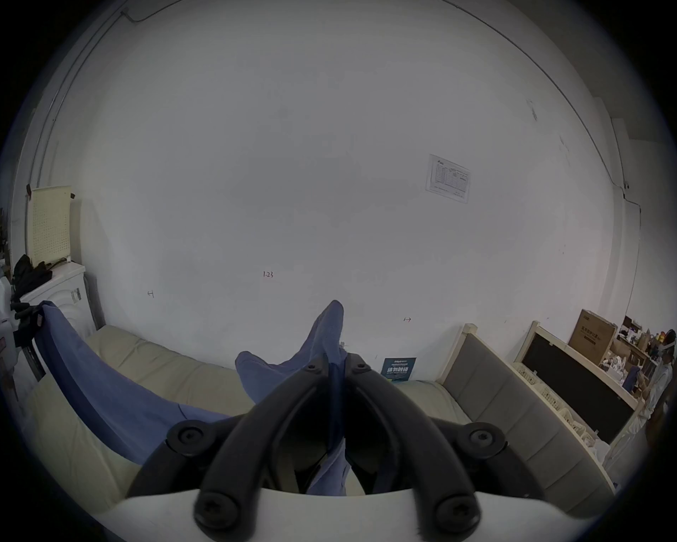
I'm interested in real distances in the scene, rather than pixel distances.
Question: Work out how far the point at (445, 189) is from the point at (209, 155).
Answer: 96.9cm

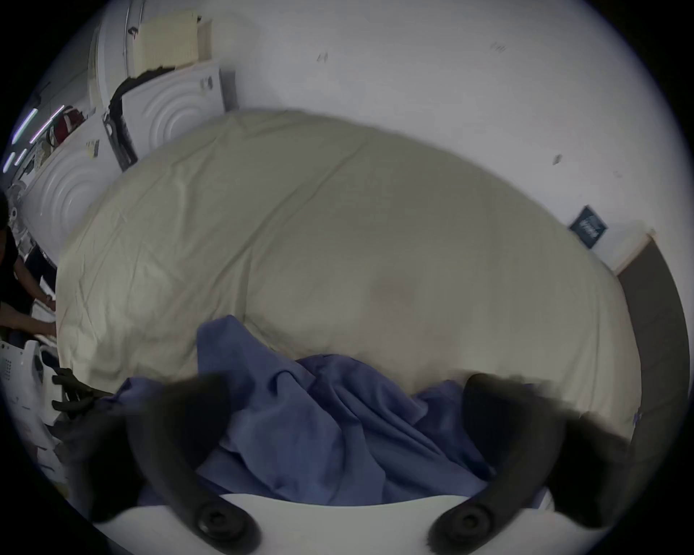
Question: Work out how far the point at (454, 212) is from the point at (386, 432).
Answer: 33.3cm

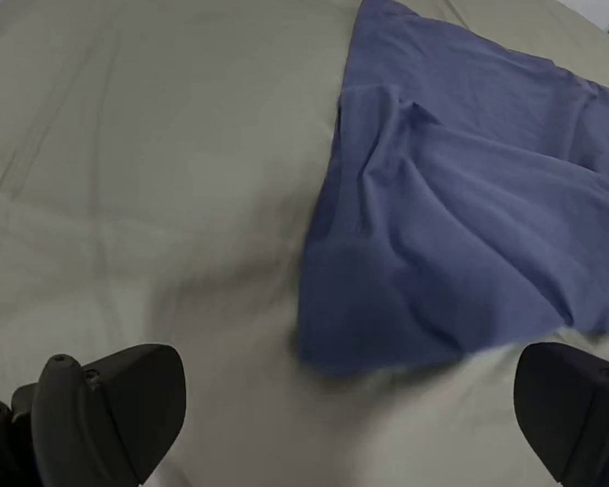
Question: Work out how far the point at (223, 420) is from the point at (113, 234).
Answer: 11.1cm

